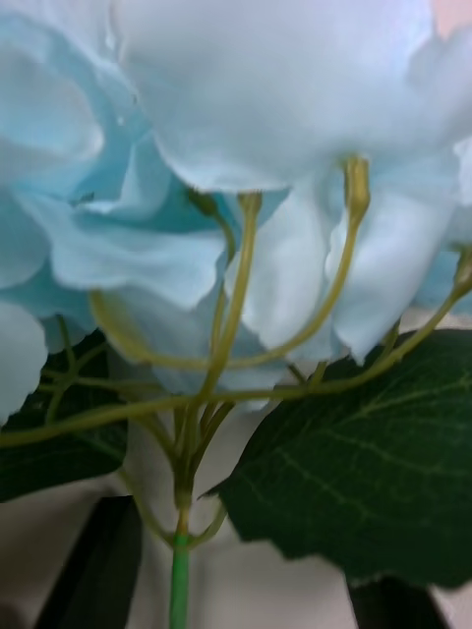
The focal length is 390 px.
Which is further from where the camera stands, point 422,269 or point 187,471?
point 187,471

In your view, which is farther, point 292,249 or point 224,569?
point 224,569

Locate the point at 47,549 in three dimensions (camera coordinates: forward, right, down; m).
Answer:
(0.103, -0.050, 0.063)

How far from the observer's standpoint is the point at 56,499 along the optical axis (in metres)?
0.105

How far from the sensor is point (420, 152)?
5.2cm

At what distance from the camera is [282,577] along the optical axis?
0.325 feet

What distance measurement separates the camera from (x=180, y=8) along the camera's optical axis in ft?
0.118

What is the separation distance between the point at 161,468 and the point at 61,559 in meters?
0.036

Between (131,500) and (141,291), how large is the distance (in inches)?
2.87

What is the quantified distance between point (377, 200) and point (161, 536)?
0.316 feet

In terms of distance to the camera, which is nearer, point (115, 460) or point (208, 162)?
point (208, 162)

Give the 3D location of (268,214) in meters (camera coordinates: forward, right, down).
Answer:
(0.052, 0.005, -0.014)

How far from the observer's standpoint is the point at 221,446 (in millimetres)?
104

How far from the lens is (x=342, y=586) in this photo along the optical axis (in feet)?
0.322

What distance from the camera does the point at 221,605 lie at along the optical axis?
0.325 feet

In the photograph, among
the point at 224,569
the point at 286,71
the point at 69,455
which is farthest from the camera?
the point at 224,569

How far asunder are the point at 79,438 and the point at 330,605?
7.7 centimetres

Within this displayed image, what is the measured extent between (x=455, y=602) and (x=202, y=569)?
0.064 meters

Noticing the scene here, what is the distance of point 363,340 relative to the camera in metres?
0.058

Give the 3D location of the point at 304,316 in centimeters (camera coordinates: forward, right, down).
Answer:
(5.5, 1.0, 0.0)

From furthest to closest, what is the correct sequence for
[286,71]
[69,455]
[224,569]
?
[224,569] > [69,455] > [286,71]

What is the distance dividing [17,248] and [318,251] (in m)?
0.041

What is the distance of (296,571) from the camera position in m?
0.099
